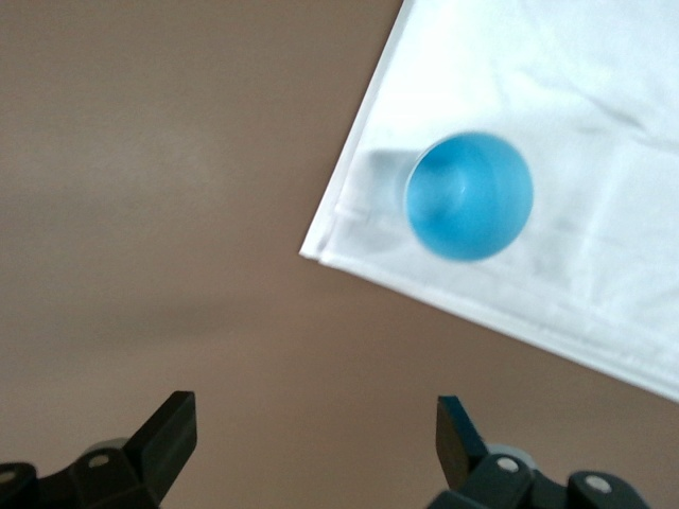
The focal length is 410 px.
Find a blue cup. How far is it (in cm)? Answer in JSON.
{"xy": [470, 186], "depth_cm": 30.7}
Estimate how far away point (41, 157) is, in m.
0.298
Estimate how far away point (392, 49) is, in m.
0.293
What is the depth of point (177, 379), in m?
0.344
